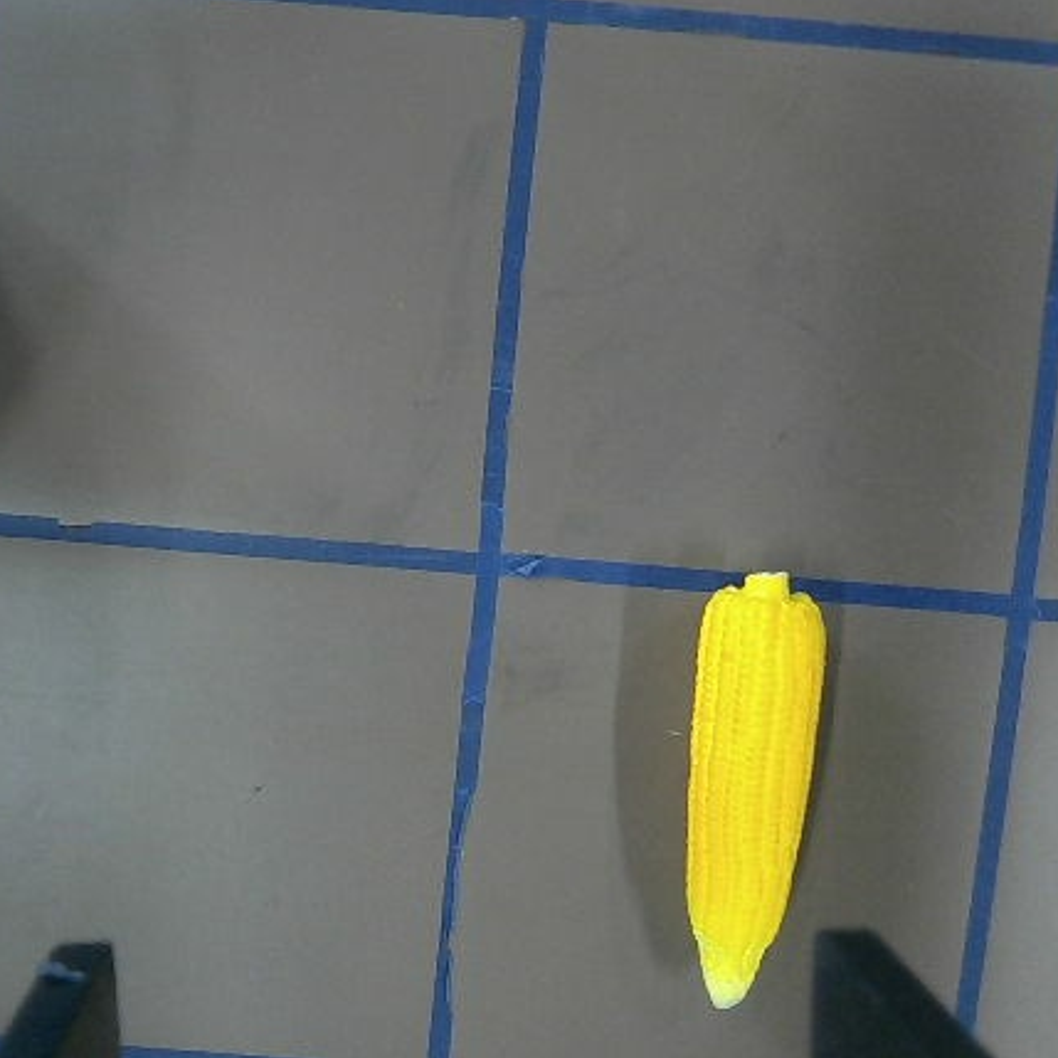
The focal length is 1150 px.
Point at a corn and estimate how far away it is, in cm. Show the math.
Position in the image: (765, 639)
Edges: (726, 1008), (769, 574)
Size in the image = sqrt((769 - 726)^2 + (1008 - 574)^2) = 436 px
Physical size ≈ 18.6 cm
Distance from the camera = focal length * physical size / size in the image = 1150 * 18.6 / 436 = 49.1 cm
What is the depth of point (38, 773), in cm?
50.7
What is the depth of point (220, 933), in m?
0.511
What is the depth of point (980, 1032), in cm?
51.2
